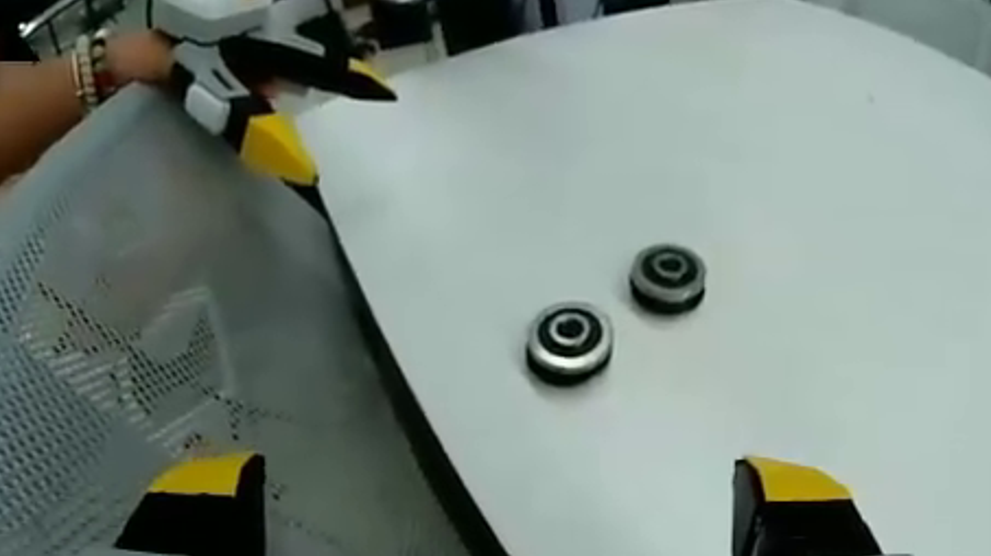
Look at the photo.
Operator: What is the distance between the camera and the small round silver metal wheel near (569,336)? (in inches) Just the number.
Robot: 8.5
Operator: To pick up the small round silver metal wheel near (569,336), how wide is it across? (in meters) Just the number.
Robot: 0.040
